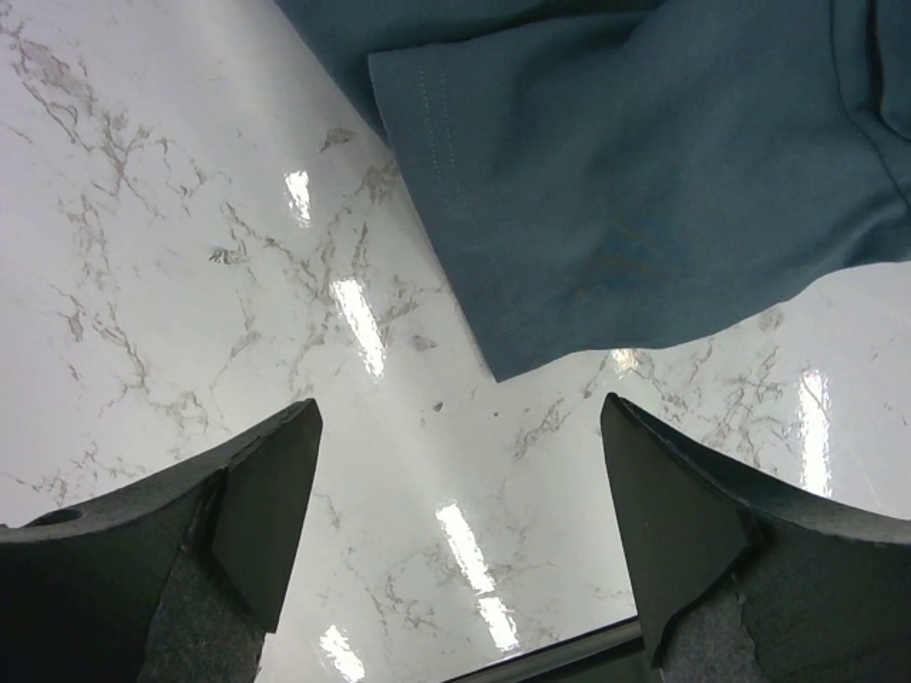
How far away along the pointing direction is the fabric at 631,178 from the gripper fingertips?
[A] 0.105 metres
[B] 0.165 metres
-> [A] 0.105 metres
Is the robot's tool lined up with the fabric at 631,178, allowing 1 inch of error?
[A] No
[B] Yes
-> [A] No
